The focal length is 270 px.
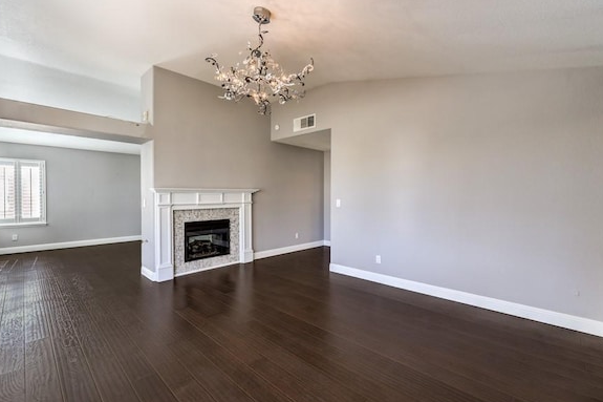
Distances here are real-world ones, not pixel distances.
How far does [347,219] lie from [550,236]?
254 centimetres

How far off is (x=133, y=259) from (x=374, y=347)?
17.8 feet

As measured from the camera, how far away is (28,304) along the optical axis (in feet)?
11.1

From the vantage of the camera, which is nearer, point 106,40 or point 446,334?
point 446,334

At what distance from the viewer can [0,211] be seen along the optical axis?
6.19 metres

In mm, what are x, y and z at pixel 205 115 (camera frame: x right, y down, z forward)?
(-1742, -1533, 4874)

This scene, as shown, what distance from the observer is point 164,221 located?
4405mm

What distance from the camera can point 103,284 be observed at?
13.6ft

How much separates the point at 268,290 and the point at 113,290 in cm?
225

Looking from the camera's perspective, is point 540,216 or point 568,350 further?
point 540,216

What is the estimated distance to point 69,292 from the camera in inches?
151

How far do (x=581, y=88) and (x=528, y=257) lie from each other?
6.03 feet

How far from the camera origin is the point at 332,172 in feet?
15.8

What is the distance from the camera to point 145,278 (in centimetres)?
448

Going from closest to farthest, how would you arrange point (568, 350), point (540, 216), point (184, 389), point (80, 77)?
1. point (184, 389)
2. point (568, 350)
3. point (540, 216)
4. point (80, 77)

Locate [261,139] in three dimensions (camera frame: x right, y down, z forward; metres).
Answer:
(-0.85, -1.32, 5.79)

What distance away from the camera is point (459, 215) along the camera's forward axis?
3.58 meters

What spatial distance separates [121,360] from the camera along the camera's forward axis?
7.39 ft

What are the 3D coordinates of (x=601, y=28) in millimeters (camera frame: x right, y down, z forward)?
(2382, -1369, 2211)

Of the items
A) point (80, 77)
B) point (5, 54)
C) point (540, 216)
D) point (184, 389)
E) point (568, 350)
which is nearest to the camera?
point (184, 389)

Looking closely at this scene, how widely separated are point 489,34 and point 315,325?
10.6ft

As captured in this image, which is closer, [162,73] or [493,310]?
[493,310]

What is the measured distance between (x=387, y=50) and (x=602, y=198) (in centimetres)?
265
